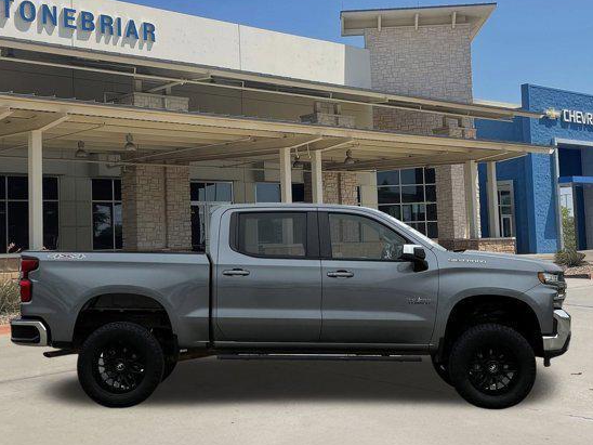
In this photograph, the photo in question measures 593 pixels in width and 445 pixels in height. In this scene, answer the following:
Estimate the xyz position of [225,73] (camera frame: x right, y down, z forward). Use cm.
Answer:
(-203, -428, 1934)

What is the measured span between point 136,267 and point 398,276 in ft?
8.21

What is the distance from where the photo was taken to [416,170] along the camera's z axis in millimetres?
33335

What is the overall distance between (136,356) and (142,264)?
2.87ft

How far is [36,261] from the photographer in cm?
642

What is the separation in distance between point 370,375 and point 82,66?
52.8 ft

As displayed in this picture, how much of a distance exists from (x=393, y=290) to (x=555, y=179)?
30.8 meters

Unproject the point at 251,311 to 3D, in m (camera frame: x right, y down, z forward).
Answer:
(-0.43, 0.84, 6.41)

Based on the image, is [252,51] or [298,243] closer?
[298,243]

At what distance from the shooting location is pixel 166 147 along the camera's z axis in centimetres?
2057

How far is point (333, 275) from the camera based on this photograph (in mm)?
6422

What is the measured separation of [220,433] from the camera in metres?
5.50

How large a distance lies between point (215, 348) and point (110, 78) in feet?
55.6

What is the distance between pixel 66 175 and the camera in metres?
21.6

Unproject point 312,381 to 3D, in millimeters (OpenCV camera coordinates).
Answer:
(170, 1726, 7308)

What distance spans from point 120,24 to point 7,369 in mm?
15543

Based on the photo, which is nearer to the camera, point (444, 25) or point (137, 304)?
point (137, 304)

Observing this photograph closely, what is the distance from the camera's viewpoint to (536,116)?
26.7 m

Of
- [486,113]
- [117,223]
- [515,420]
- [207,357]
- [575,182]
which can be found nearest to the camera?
[515,420]

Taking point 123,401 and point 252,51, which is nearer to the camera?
point 123,401

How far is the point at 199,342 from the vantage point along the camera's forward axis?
6464mm

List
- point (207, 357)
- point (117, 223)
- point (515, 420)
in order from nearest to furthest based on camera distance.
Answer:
point (515, 420)
point (207, 357)
point (117, 223)

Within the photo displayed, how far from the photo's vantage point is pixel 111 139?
18590mm
